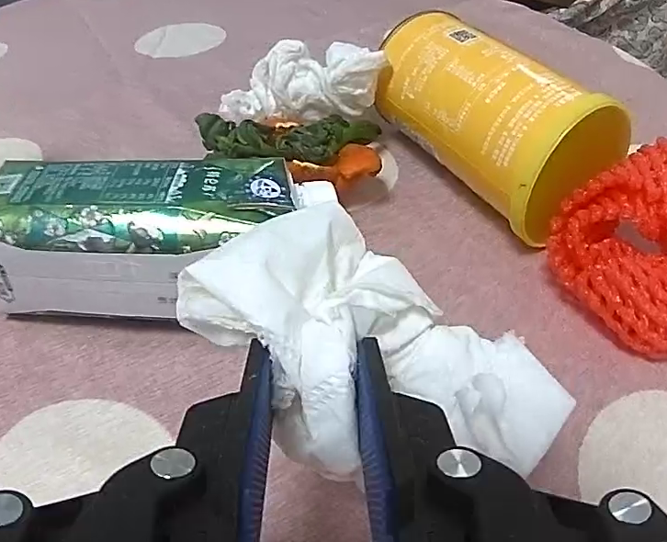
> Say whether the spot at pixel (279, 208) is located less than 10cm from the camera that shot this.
Nope.
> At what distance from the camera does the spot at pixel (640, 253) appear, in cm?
19.5cm.
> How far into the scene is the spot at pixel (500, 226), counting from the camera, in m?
0.243m.
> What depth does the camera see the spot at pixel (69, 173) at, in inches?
7.2in.
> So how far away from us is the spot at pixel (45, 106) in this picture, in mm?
317mm.
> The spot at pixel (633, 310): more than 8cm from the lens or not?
Yep.
